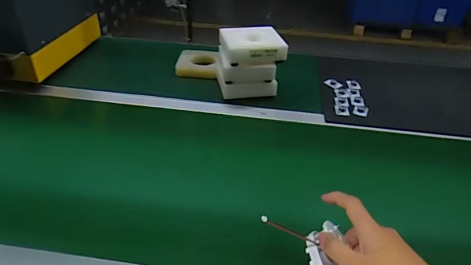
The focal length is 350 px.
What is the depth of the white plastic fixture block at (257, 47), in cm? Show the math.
Endpoints: (219, 45), (286, 43)
Real size: about 16.2 cm
Apparent size = sqrt((286 - 219)^2 + (45 - 43)^2) = 67 px
Distance from the camera = focal length * real size / apparent size = 350 * 16.2 / 67 = 84.6 cm
